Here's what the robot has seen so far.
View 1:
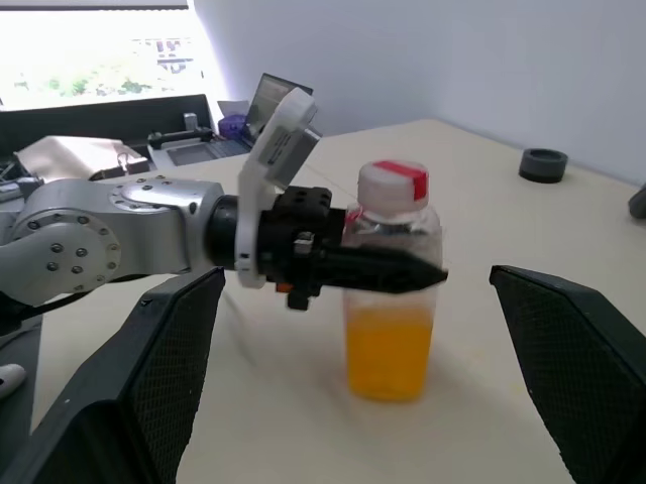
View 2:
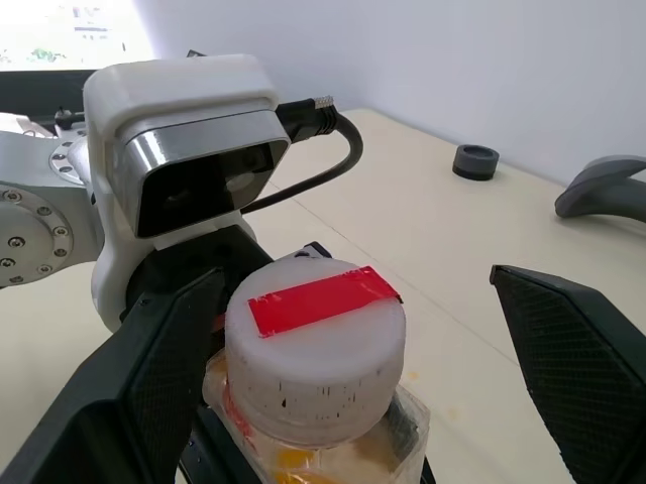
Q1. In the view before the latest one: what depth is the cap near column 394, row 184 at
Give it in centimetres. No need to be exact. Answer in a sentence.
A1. The range from the camera to the cap near column 394, row 184 is 20 centimetres.

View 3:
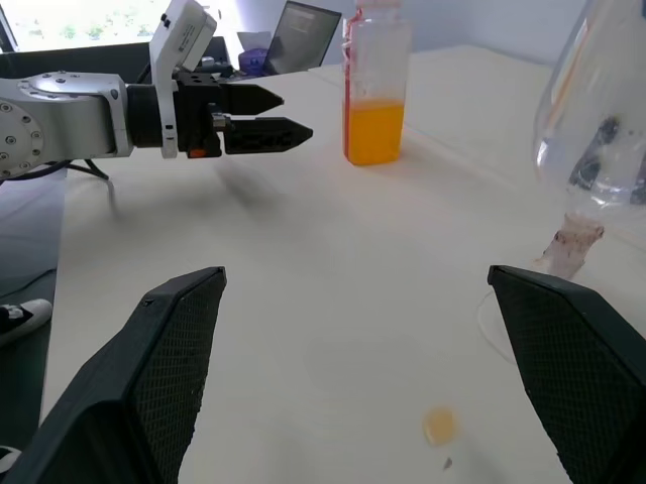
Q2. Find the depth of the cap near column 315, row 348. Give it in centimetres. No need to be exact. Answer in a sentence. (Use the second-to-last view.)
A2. The cap near column 315, row 348 is at a depth of 8 centimetres.

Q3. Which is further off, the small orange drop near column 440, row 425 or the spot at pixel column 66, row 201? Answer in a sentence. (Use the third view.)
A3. Of the pair the small orange drop near column 440, row 425 and the spot at pixel column 66, row 201, the one farther out is the spot at pixel column 66, row 201.

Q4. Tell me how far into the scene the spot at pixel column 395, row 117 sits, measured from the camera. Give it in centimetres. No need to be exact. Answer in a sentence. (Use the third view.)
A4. The depth at the spot at pixel column 395, row 117 is 38 centimetres.

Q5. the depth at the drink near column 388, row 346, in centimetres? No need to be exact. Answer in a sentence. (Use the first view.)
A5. The camera sees the drink near column 388, row 346 at a depth of 25 centimetres.

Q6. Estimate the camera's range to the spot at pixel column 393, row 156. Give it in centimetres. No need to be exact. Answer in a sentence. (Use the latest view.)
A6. The image puts the spot at pixel column 393, row 156 at a depth of 41 centimetres.

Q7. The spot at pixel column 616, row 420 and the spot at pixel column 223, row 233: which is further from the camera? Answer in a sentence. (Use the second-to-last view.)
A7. Of the spot at pixel column 616, row 420 and the spot at pixel column 223, row 233, the one farther from the camera is the spot at pixel column 223, row 233.

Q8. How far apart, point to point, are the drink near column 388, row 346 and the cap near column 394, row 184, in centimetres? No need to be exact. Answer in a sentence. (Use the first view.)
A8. The distance separating the drink near column 388, row 346 and the cap near column 394, row 184 is roughly 11 centimetres.

